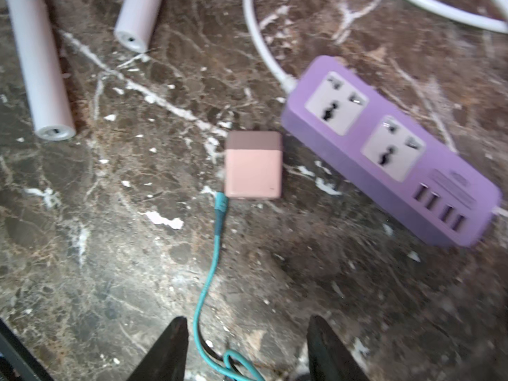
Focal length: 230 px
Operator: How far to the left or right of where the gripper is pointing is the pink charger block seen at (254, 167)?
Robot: 0.5 cm to the right
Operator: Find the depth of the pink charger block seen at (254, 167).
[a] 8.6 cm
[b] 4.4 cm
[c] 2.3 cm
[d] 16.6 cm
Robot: [d]
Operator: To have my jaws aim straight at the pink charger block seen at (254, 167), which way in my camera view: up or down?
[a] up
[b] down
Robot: [a]
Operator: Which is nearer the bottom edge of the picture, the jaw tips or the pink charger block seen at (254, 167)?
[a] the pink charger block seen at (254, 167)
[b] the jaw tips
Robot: [b]
